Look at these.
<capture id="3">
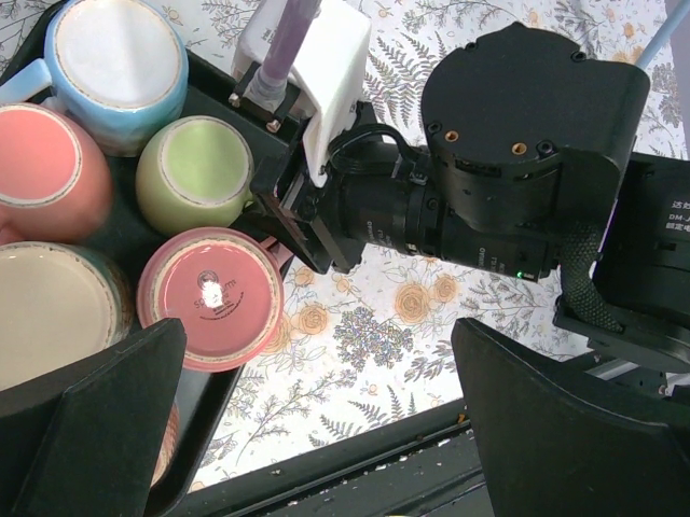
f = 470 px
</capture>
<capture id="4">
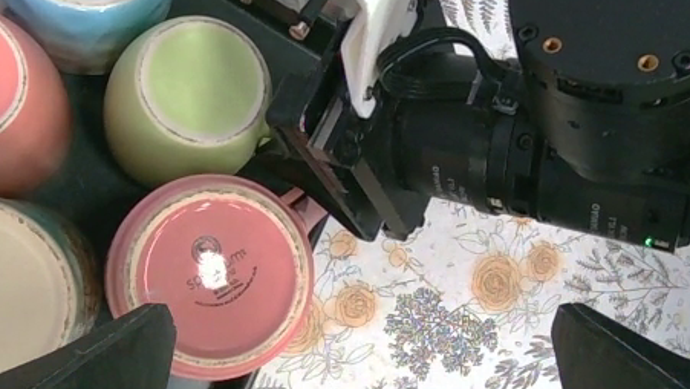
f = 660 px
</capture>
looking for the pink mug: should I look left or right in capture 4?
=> Left
